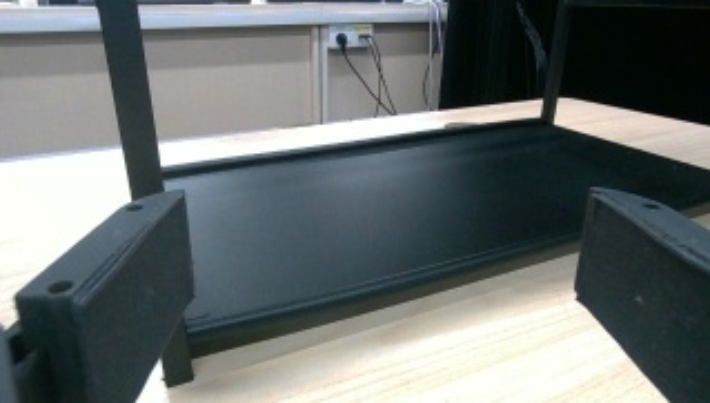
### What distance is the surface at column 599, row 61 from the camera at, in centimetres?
Somewhere near 127.6 cm.

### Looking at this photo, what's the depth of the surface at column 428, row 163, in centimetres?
I'd say 44.7 cm.

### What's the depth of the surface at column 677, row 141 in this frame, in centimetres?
It's roughly 55.9 cm from the lens.

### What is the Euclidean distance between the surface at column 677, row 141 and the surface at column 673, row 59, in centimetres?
Around 70.8 cm.

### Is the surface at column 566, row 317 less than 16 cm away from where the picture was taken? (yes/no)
No

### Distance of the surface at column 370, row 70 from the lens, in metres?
It's roughly 1.738 m from the lens.

